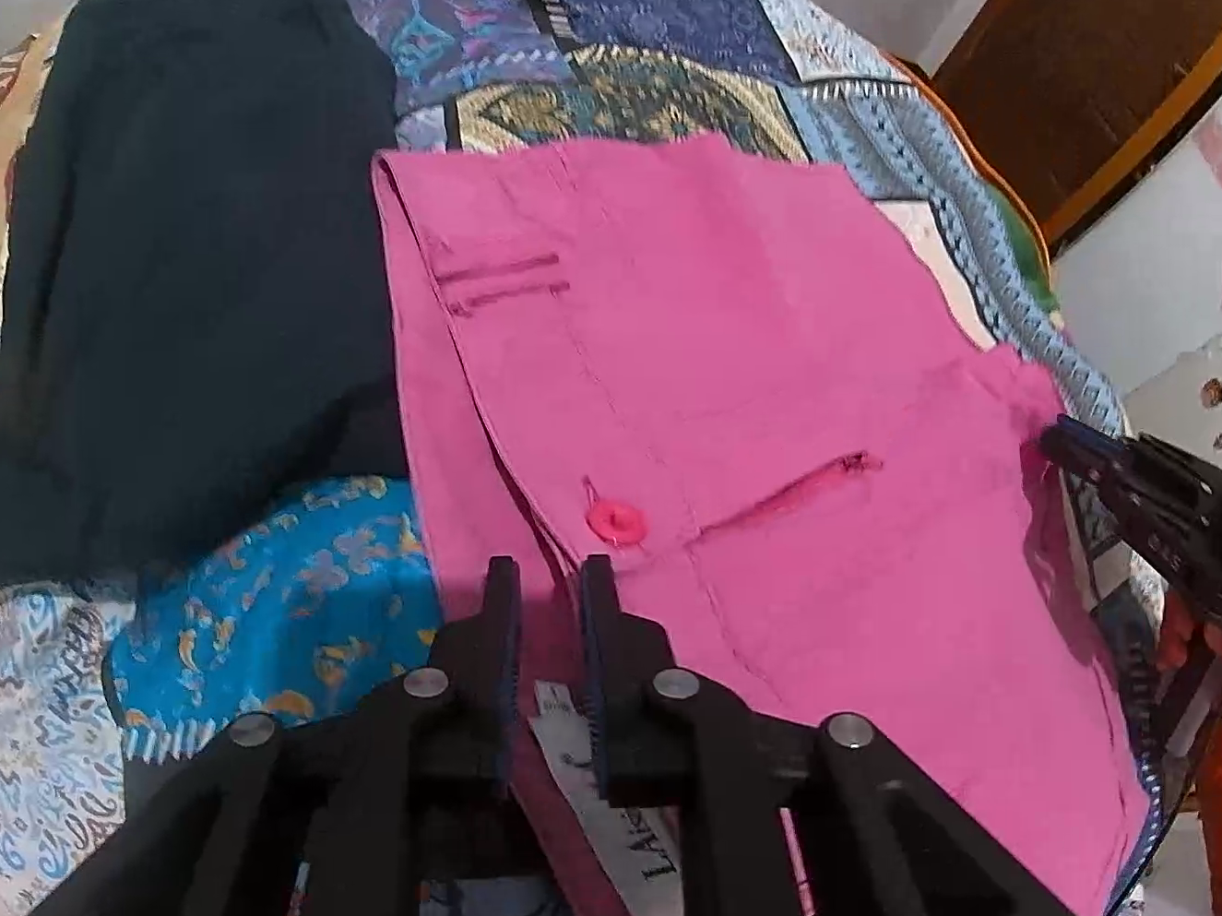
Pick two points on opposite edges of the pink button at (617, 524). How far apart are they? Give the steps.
Physical size ≈ 1.8 cm
Edges: (585, 514), (647, 534)
Size in the image = √((647 − 585)² + (534 − 514)²) = 65 px
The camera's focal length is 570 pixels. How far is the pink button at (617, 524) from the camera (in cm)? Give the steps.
Distance from the camera = focal length × physical size ÷ size in the image = 570 × 1.8 ÷ 65 = 15.8 cm
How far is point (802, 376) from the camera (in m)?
0.211
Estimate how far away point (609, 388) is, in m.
0.181
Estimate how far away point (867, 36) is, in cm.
143.0
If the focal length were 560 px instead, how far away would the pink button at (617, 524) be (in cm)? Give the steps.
Distance from the camera = focal length × physical size ÷ size in the image = 560 × 1.8 ÷ 65 = 15.5 cm
